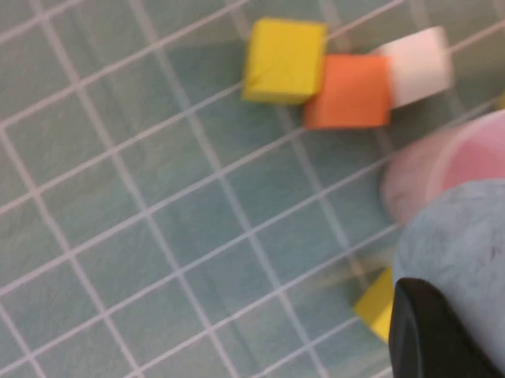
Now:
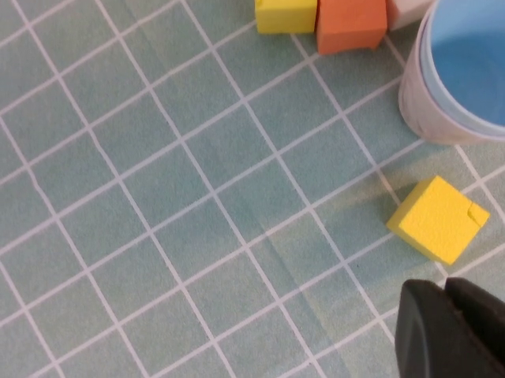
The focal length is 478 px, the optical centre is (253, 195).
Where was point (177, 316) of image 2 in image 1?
out of view
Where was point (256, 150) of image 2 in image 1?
[229, 227]
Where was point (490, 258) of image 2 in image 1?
hidden
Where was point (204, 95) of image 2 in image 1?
[174, 163]
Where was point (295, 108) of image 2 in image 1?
[272, 185]
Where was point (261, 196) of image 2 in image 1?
[231, 277]
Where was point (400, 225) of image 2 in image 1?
[374, 331]
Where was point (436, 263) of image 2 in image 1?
hidden
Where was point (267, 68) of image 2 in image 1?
[244, 138]
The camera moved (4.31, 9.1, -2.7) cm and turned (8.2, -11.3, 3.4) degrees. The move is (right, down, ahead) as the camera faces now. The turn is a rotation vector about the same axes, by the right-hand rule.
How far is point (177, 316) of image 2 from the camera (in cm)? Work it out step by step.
Match in image 1: out of view, so can't triangulate
Depth by eye ≈ 30.6 cm
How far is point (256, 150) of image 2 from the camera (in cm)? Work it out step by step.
Match in image 1: (229, 227)
Lens distortion: small
With the camera's turn undone = (229, 227) rotated by (-8.2, 11.3, -3.4) degrees = (328, 296)
Parallax in y = 296 - 150 = 146 px
Pixels from centre = 296 - 195 = 101 px
Depth = (focal length * move down - pixels from centre * move ahead) / parallax = (478 * 9.1 - 101 * (-2.7)) / 146 = (4349.8 - (-272.7)) / 146 = 4622.5 / 146 = 31.7 cm
